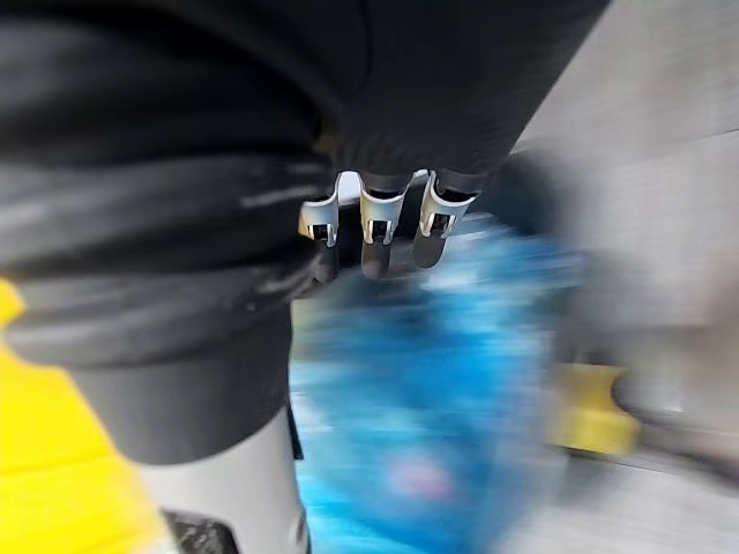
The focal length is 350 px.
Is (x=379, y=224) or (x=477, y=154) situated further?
(x=379, y=224)

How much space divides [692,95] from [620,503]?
0.60m

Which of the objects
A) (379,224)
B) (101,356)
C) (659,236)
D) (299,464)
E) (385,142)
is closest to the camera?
(101,356)

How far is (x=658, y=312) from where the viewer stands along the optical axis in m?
0.47

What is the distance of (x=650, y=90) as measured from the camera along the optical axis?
554mm

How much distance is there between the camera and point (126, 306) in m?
0.05

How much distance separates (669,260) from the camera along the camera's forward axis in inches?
18.88

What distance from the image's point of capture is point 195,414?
0.178 ft

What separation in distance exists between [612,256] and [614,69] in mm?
351

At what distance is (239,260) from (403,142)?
4.0 centimetres

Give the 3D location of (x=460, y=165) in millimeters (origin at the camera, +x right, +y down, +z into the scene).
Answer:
(24, -29, 81)

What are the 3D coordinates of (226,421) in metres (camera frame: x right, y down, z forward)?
(-0.022, 0.022, 0.057)

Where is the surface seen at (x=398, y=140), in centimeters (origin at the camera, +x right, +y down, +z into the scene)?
(0.8, -2.9, 6.8)

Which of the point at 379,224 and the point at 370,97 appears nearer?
the point at 370,97

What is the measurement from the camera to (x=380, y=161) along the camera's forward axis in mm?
77

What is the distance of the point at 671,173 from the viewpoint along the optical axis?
1.658ft

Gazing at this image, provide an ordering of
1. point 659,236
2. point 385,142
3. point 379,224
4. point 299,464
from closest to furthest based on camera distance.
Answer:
point 385,142 < point 379,224 < point 299,464 < point 659,236

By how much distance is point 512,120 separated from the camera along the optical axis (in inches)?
2.70

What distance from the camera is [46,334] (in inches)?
1.74

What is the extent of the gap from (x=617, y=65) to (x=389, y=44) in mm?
807

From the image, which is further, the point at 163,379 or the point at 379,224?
the point at 379,224

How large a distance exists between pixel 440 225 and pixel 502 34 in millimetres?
107

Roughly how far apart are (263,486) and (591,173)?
707 mm
